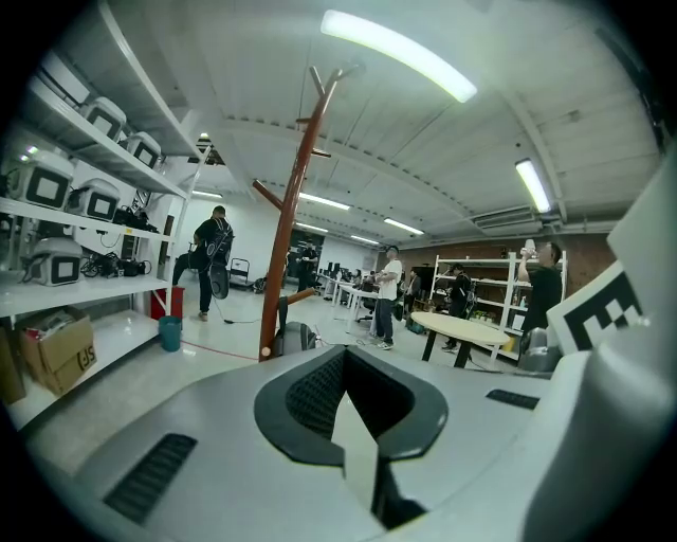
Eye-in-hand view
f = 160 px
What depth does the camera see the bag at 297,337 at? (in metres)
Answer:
0.3m.
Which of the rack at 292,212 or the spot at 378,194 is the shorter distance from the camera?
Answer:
The rack at 292,212.
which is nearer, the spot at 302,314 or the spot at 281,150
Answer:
The spot at 281,150.
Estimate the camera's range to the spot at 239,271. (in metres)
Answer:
3.9m.
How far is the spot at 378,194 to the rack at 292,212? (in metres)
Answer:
3.4m.
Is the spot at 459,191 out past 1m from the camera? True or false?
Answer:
True.
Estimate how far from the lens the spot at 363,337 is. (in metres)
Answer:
2.5m.
